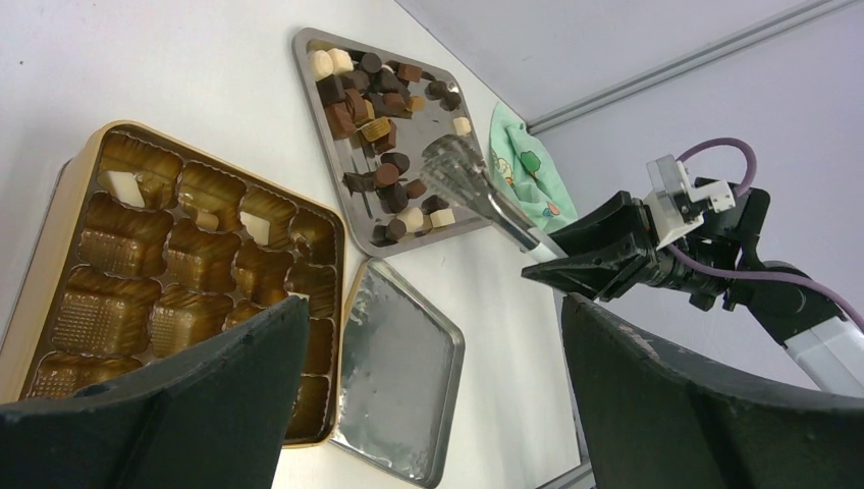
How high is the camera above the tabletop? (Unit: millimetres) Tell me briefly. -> The camera is at 316 millimetres.
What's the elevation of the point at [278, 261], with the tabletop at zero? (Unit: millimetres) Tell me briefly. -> It's 40 millimetres up.
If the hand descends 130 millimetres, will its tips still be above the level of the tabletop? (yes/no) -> Yes.
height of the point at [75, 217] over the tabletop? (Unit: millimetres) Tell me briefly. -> Its height is 48 millimetres.
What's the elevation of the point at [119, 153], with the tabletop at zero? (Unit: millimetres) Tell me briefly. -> Its height is 41 millimetres.
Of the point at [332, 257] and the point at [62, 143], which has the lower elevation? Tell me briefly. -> It's the point at [62, 143].
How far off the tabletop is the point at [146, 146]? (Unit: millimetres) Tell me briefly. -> It's 49 millimetres up.
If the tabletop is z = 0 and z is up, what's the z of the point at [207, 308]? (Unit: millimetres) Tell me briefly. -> Its height is 25 millimetres.
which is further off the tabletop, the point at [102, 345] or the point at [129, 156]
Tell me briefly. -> The point at [129, 156] is higher.
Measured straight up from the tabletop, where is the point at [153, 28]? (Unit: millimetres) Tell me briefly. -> It's 0 millimetres up.
